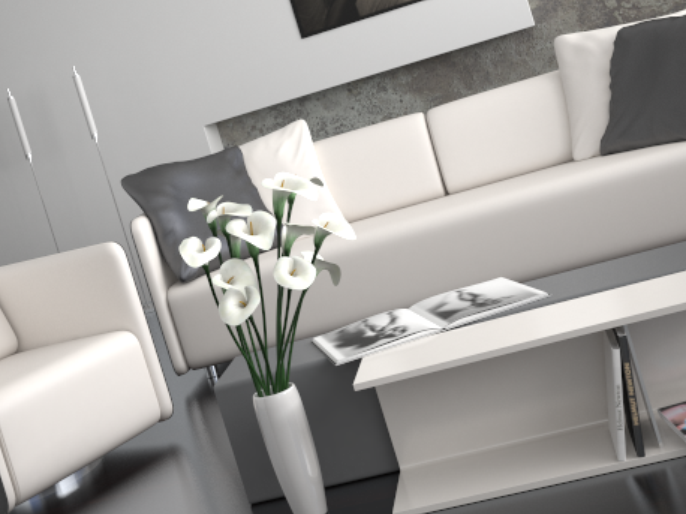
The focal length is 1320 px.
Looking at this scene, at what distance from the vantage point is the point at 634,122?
4874 mm

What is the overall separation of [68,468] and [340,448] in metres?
1.00

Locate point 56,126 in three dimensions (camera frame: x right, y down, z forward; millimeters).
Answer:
(-1635, -741, 7383)

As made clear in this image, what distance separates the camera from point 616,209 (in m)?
4.64

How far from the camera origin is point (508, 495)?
2.96 meters

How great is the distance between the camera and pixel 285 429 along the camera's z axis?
10.1 feet

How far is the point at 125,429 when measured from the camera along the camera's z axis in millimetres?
4105

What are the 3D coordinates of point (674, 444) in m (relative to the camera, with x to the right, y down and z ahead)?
(0.69, 0.39, 2.94)

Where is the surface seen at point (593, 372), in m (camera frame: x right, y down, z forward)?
(0.57, 0.26, 3.18)

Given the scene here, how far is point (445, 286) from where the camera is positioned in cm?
475

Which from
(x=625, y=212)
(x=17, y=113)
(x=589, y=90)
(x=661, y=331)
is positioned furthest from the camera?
(x=17, y=113)

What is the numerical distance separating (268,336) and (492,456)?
1784mm

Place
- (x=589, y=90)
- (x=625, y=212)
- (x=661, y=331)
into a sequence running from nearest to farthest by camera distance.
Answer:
(x=661, y=331) → (x=625, y=212) → (x=589, y=90)

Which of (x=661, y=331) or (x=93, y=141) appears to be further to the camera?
(x=93, y=141)

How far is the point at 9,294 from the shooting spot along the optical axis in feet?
14.8

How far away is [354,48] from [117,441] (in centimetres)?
350

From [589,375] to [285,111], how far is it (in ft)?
14.8

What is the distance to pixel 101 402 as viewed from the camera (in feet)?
13.2

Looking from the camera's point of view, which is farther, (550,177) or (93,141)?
(93,141)

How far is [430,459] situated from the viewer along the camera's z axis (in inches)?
128

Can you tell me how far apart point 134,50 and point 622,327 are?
481 centimetres

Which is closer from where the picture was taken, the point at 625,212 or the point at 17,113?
the point at 625,212

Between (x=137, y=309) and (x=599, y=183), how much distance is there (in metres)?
1.64
